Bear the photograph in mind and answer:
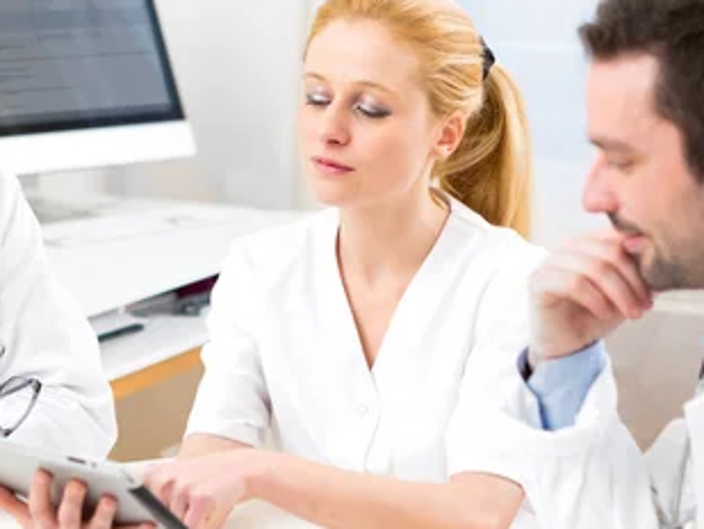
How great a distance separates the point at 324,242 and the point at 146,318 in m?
1.03

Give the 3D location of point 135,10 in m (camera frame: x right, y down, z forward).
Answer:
(-0.45, -0.52, 3.69)

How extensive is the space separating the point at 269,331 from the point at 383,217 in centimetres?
19

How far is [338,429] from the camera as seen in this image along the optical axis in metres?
2.06

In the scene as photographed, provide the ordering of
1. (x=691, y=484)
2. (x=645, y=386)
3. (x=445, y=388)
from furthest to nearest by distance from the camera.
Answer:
(x=645, y=386)
(x=445, y=388)
(x=691, y=484)

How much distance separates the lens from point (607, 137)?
1.39 metres

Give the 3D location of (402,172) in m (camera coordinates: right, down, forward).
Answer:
(0.06, -0.11, 2.07)

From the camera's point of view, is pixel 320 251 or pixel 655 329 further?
pixel 655 329

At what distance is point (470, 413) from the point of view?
1931mm

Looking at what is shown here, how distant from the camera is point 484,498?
177cm

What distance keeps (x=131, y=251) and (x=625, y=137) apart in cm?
199

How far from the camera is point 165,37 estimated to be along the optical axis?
392 centimetres

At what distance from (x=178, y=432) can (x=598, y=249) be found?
211 centimetres

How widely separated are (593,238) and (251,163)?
2.44 metres

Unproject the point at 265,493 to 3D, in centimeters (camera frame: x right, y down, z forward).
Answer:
(-8, 22, 173)

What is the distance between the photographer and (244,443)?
2.06m

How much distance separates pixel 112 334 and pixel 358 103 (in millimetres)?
1055

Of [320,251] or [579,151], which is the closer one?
[320,251]

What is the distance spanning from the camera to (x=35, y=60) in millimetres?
3459

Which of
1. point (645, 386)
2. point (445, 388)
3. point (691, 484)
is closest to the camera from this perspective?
point (691, 484)

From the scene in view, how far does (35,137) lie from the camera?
3407 millimetres

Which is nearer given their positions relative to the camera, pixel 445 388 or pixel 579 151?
pixel 445 388

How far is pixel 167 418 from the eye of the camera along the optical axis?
3.49m
